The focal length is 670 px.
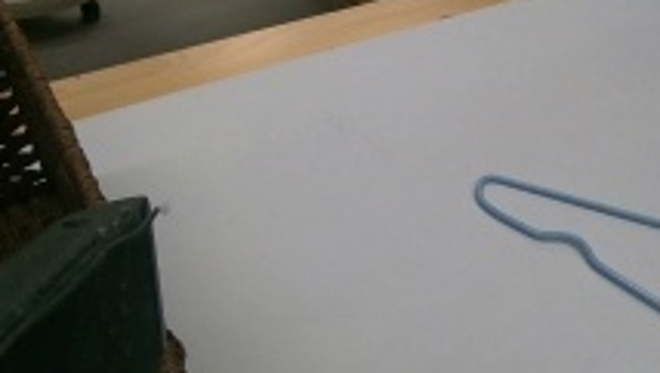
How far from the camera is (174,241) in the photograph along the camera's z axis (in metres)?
0.364

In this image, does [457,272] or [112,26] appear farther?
[112,26]

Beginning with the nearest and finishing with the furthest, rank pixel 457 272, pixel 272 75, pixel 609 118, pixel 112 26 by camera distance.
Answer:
pixel 457 272
pixel 609 118
pixel 272 75
pixel 112 26

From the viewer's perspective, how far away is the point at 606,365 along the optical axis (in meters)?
0.296

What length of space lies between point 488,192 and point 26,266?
33.8 centimetres

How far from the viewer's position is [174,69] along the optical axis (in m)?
0.536

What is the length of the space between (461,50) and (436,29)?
0.039 meters

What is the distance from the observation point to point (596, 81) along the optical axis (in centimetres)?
48.7

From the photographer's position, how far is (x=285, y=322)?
0.321m

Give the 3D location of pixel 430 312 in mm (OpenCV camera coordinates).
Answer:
(49, 61, 322)

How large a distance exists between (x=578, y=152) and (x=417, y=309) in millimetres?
171

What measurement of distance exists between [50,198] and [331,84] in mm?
201

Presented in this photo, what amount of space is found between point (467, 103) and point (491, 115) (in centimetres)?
2.1

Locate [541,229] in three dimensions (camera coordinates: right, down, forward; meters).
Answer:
(0.119, 0.024, 0.366)

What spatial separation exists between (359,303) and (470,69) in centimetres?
24.5

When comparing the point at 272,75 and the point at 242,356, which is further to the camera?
the point at 272,75

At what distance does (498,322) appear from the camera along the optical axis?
0.317 m

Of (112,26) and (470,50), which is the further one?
(112,26)

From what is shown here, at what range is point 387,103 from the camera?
46.5cm

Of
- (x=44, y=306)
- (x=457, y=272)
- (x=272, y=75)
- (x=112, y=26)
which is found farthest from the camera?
(x=112, y=26)

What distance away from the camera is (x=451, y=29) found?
552 millimetres

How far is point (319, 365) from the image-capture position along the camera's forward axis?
11.88 inches

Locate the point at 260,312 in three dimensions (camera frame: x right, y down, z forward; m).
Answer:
(-0.032, 0.061, 0.326)
